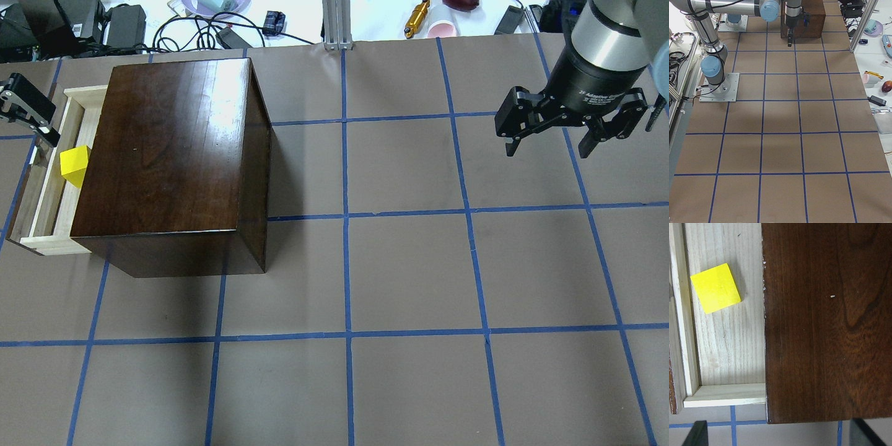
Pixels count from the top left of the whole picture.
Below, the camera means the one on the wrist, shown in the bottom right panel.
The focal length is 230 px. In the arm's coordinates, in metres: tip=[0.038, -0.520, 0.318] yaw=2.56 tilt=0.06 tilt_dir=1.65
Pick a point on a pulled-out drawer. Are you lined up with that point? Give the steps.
Pulled-out drawer: pixel (728, 351)
Going straight down, the gripper lands at: (766, 374)
Offset right in the picture ≈ -0.053 m
Offset up in the picture ≈ 0.011 m
Picture right, in the arm's axes = (cos(yaw), sin(yaw)) = (cos(2.56), sin(2.56)) = (-0.836, 0.549)
Picture up, in the arm's axes = (-sin(yaw), cos(yaw)) = (-0.549, -0.836)
Move = offset right × picture right + offset up × picture up = -0.053 × (-0.836, 0.549) + 0.011 × (-0.549, -0.836) = (0.038, -0.038) m
Goal = tip + move = (0.038, -0.520) + (0.038, -0.038) = (0.076, -0.558) m
Distance to move = √(0.038² + (-0.038)²) = 0.054 m
Lined up (within 0.02 m)? 0.054 ≥ 0.02, so no
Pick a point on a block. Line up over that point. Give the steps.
Block: pixel (716, 288)
Going straight down, the gripper lands at: (766, 374)
Offset right in the picture ≈ -0.058 m
Offset up in the picture ≈ 0.102 m
Picture right, in the arm's axes = (cos(yaw), sin(yaw)) = (cos(2.56), sin(2.56)) = (-0.836, 0.549)
Picture up, in the arm's axes = (-sin(yaw), cos(yaw)) = (-0.549, -0.836)
Move = offset right × picture right + offset up × picture up = -0.058 × (-0.836, 0.549) + 0.102 × (-0.549, -0.836) = (-0.008, -0.117) m
Goal = tip + move = (0.038, -0.520) + (-0.008, -0.117) = (0.030, -0.637) m
Distance to move = √((-0.008)² + (-0.117)²) = 0.117 m
Lined up to begin with (within 0.02 m)? 0.117 ≥ 0.02, so no
